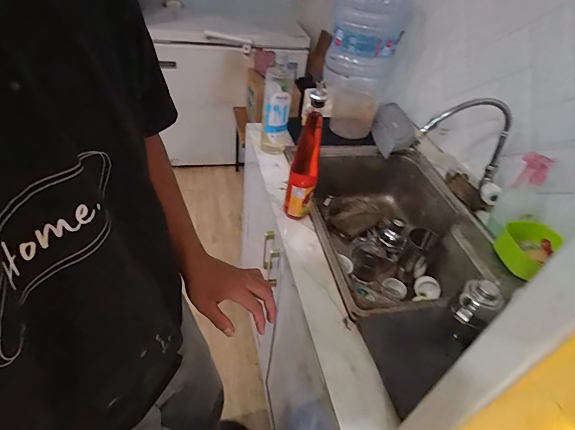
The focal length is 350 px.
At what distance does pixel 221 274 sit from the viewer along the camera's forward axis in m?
0.55

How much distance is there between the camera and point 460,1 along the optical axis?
3.301 ft

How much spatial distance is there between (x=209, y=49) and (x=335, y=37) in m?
1.12

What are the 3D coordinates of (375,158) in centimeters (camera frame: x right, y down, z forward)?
(27.2, -17.6, 108.4)

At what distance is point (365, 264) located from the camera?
0.94 metres

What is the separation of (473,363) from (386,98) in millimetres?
1039

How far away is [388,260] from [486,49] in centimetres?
67.2

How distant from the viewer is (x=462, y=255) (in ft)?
2.65

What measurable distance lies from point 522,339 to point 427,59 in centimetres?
119.9

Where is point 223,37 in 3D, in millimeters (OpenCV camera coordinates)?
(-368, -1012, 2006)

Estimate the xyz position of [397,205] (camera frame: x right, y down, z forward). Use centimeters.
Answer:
(35.6, -3.0, 114.2)

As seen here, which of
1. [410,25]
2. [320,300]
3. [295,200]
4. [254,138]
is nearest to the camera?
[320,300]

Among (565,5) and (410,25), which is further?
(410,25)

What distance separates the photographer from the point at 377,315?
65.1cm

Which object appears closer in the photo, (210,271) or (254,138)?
(210,271)

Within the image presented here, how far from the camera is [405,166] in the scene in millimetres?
1073

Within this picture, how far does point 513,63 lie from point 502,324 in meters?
0.96

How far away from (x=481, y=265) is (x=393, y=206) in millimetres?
415

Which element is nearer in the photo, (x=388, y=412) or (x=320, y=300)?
(x=388, y=412)

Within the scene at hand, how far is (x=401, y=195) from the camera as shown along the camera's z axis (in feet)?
3.68

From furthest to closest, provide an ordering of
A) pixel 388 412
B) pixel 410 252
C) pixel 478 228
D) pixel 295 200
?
pixel 410 252 → pixel 478 228 → pixel 295 200 → pixel 388 412

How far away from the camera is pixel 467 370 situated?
32.6 centimetres

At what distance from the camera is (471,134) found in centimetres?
97.8
